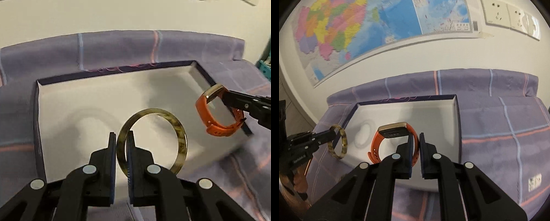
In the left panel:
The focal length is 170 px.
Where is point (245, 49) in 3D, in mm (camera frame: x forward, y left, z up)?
(576, -483, 248)

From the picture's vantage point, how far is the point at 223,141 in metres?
0.246

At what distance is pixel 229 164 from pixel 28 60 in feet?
1.272

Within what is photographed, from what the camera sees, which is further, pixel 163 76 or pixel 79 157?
pixel 163 76

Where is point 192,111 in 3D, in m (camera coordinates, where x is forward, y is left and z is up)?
(0.273, -0.098, -0.003)

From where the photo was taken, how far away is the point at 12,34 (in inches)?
8.73

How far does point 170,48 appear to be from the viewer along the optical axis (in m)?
0.378

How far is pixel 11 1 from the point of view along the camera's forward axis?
0.581 ft

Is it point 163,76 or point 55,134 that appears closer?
point 55,134

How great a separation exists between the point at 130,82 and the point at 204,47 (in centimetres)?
28.1

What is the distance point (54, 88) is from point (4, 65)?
0.426ft

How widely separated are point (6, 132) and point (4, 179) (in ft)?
0.220

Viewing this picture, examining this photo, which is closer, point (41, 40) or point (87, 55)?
point (41, 40)

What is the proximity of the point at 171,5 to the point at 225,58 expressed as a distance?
0.302m

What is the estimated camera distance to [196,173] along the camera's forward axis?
206mm

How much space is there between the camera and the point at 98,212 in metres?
0.155

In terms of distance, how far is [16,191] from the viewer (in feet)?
0.463

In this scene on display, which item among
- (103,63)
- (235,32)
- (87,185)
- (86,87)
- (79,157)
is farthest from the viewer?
(235,32)

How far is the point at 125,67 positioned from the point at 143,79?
0.140 ft

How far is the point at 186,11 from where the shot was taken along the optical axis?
34.1cm

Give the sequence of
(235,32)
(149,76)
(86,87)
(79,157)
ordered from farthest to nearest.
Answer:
1. (235,32)
2. (149,76)
3. (86,87)
4. (79,157)

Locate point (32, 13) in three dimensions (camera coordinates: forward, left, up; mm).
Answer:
(214, 177, 166)

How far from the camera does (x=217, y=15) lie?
0.384 m
